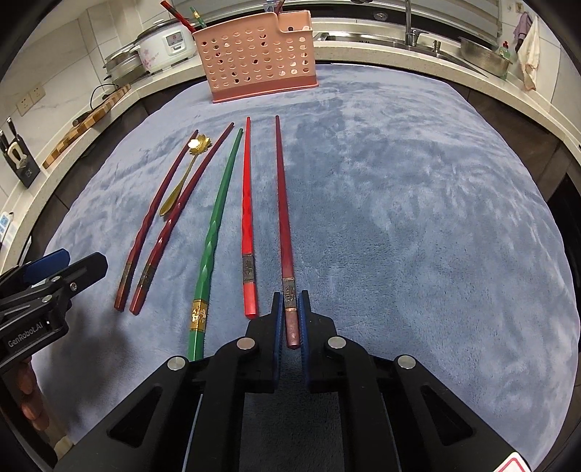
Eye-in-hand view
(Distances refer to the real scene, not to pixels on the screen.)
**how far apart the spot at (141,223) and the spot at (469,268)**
I get 0.269m.

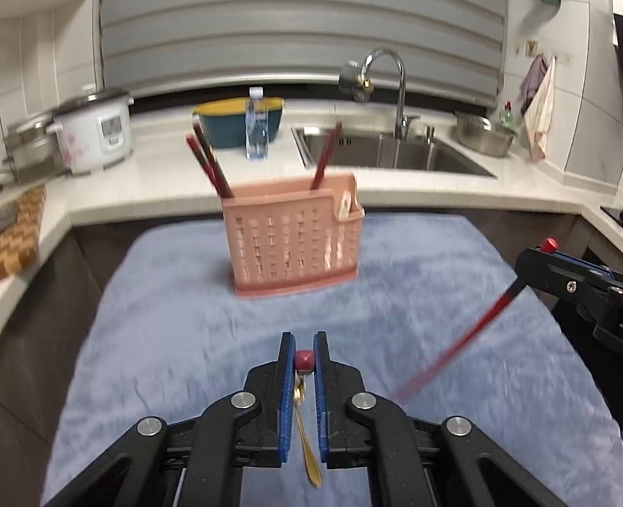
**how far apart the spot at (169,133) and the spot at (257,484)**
I get 1.129m.

